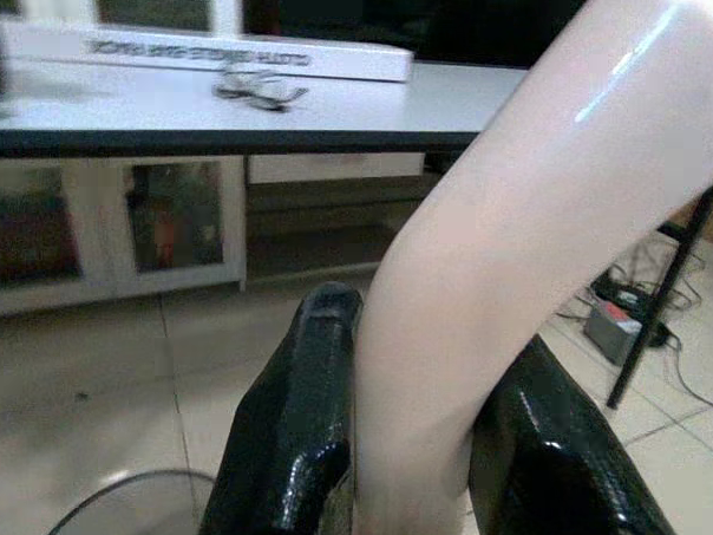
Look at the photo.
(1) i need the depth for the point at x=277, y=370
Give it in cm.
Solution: 6.4 cm.
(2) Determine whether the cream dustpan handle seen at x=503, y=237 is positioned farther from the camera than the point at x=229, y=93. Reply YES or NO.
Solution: NO.
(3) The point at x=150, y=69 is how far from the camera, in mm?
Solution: 705 mm.
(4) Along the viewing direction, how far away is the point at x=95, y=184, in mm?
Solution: 1074 mm.
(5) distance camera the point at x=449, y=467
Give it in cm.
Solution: 7.1 cm.
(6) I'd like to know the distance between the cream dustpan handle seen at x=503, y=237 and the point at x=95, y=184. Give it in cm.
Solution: 120.8 cm.
